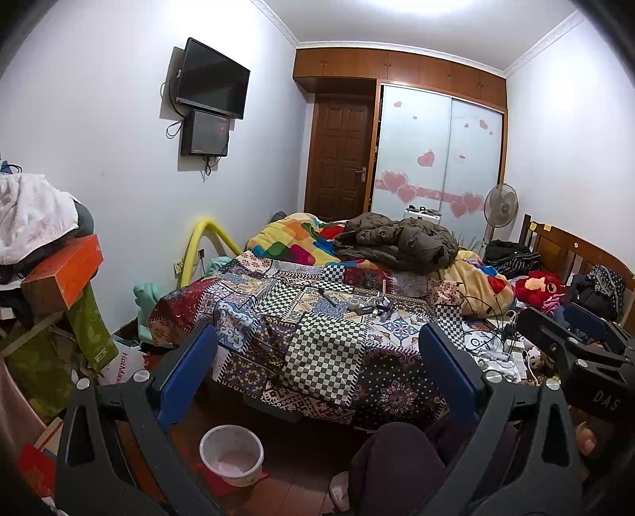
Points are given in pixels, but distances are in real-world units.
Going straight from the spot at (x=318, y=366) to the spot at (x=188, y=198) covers 1341 millimetres.
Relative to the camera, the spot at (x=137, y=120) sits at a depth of 838 millimetres.
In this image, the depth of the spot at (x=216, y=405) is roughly 805 millimetres.
